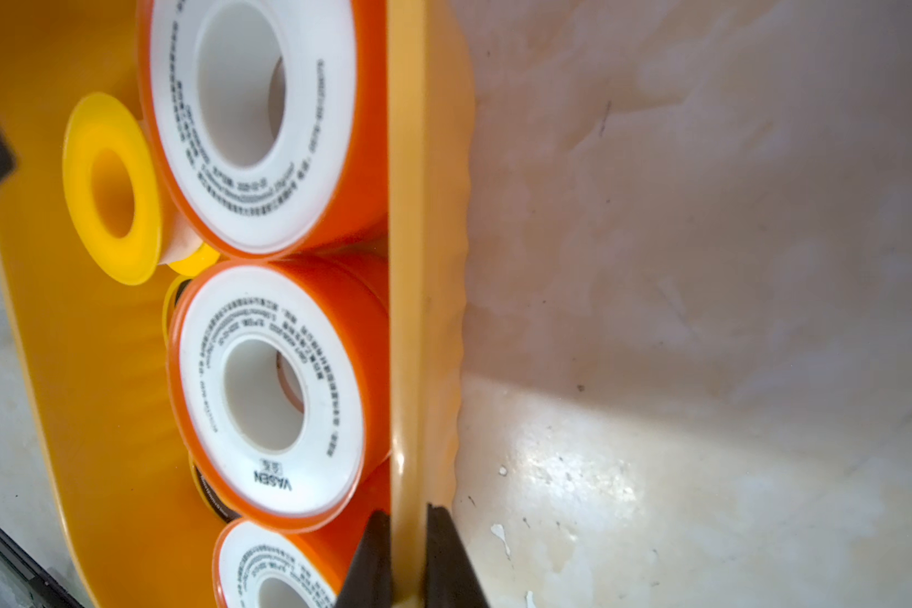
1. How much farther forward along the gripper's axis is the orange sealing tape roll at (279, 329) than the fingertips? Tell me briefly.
2.7 centimeters in the pointing direction.
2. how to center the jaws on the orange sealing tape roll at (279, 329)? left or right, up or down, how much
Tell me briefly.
3.6 centimeters left and 4.1 centimeters up, roughly.
